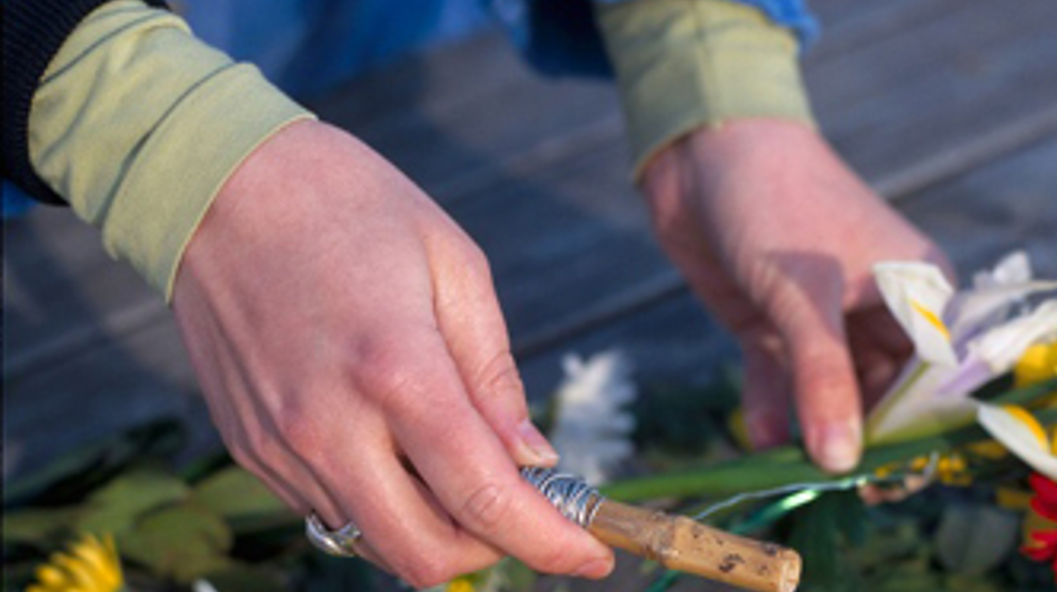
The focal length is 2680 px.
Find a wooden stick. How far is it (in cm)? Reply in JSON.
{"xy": [698, 549], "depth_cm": 73.6}
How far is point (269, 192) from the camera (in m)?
0.732
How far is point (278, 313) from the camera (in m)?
0.726
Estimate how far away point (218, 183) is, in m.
0.737
